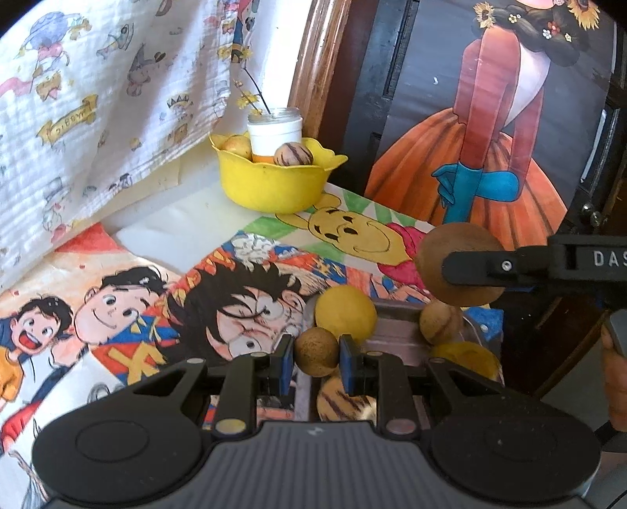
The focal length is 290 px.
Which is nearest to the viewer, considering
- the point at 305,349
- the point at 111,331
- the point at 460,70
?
the point at 305,349

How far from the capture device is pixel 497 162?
61.6cm

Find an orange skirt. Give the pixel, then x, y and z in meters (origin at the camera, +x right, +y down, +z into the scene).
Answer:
(490,157), at (0.458, -0.298, 0.617)

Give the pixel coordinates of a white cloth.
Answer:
(98, 98)

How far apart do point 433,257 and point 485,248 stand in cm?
3.4

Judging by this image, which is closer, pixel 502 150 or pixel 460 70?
pixel 460 70

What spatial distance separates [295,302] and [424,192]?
1.917 ft

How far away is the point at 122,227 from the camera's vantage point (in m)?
0.335

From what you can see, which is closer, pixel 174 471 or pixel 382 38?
pixel 174 471

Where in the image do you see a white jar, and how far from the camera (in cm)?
[275,133], 36.8 cm

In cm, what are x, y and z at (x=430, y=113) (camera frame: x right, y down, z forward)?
(29.0, -39.8, 61.6)

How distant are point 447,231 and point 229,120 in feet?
1.386

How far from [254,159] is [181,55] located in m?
0.197

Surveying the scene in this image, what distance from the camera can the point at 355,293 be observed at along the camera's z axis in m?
0.258

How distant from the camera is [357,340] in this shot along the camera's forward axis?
0.246m

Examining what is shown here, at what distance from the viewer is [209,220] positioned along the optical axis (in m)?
0.399

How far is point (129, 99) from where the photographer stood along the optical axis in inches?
9.44

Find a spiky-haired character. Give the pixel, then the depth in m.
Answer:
[243,309], 0.278 m

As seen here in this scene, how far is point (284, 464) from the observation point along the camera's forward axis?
0.045 meters

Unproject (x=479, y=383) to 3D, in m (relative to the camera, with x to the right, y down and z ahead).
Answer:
(0.052, 0.036, 0.076)

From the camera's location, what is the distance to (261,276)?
0.326m
